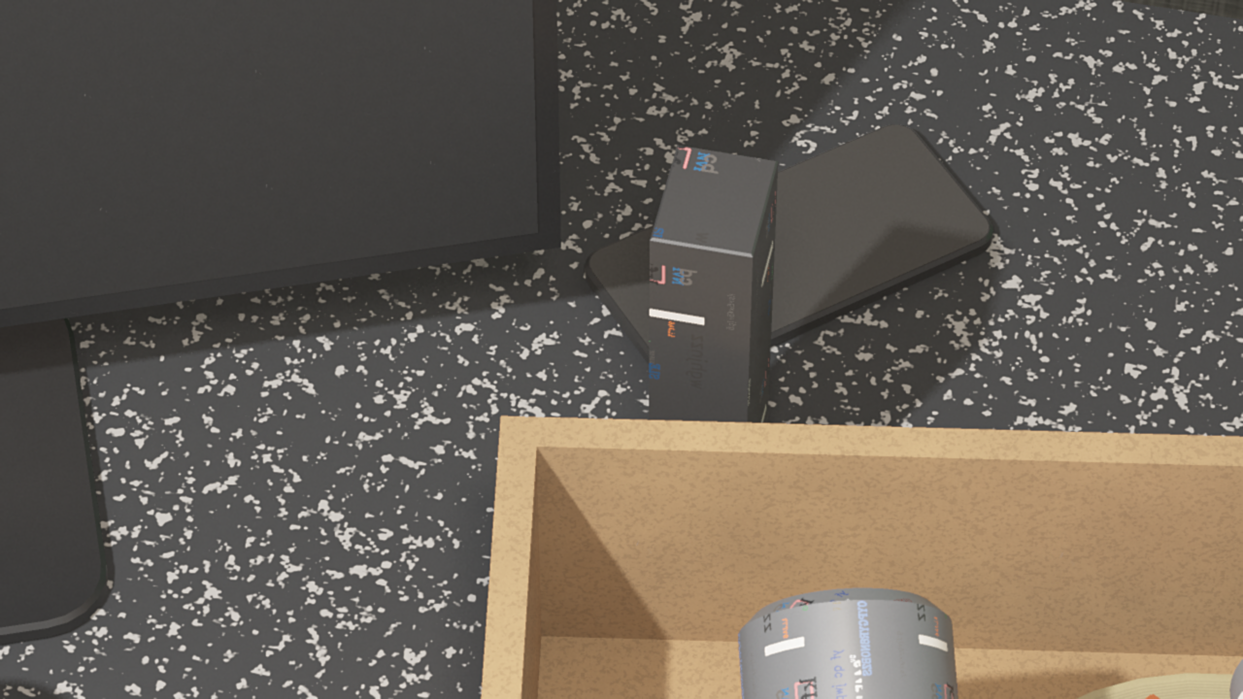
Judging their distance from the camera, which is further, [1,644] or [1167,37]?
[1167,37]

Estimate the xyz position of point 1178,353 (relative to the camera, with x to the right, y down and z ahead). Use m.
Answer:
(0.226, 0.002, 1.753)

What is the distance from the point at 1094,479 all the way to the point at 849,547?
3.87 inches

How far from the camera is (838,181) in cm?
180.2

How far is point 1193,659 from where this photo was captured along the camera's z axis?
165.2 centimetres

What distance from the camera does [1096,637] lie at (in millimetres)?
1647

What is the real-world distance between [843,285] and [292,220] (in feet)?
0.841

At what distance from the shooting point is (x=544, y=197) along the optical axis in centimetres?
164.4

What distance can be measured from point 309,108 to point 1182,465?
13.49 inches

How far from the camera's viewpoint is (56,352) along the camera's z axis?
5.712 ft

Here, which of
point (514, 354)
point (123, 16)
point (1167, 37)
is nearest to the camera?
point (123, 16)

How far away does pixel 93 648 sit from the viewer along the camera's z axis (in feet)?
5.446

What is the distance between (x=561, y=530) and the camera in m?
1.608

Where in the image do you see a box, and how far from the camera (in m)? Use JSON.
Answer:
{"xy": [713, 289], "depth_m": 1.554}

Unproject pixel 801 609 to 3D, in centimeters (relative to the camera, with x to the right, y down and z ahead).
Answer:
(6.1, 8.8, 146.2)

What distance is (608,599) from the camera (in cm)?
164.0

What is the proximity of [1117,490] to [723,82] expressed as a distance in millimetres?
347

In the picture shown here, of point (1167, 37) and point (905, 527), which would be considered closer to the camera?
point (905, 527)
